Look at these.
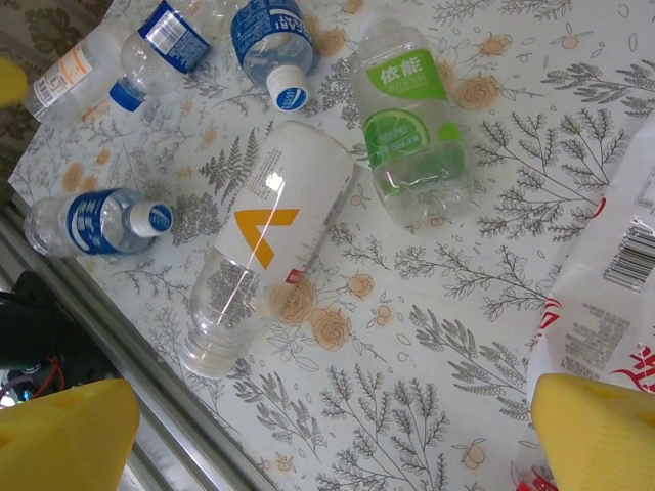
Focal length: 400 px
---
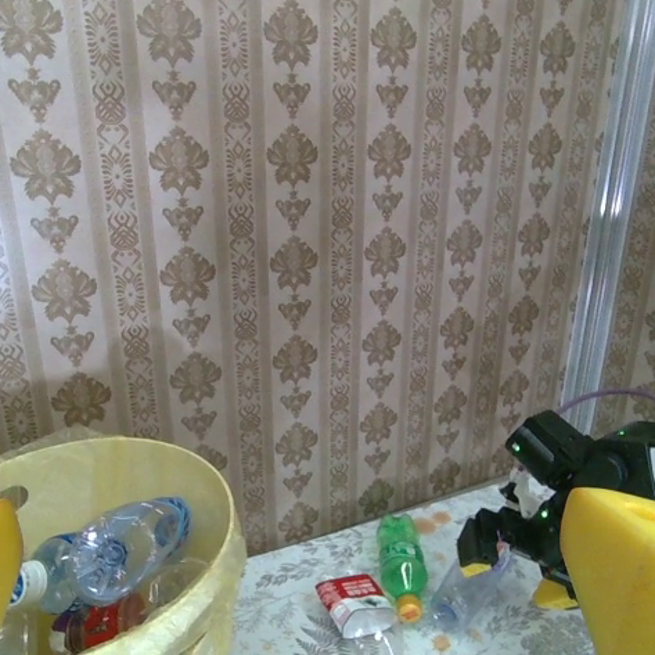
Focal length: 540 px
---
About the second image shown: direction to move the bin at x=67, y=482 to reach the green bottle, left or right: right
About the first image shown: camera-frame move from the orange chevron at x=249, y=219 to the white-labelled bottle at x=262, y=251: 9 mm to the right, 21 mm down and 1 mm back
